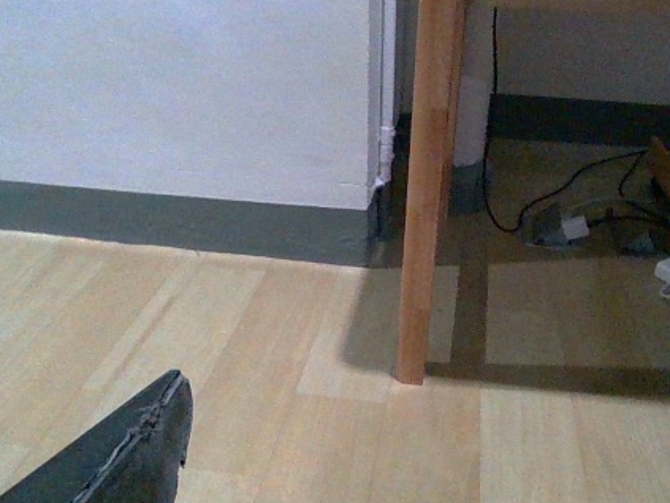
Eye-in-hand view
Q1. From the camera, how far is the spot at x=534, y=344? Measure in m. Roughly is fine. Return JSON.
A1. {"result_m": 0.90}

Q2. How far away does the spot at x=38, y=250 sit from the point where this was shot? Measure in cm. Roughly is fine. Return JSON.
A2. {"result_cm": 116}

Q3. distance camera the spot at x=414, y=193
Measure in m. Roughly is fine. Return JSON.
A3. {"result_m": 0.67}

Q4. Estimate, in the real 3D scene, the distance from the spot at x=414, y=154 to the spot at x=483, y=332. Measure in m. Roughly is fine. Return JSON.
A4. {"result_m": 0.38}

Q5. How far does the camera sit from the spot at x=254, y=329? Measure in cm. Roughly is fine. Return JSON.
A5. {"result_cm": 95}

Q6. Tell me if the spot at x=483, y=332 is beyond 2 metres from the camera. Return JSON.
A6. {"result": false}

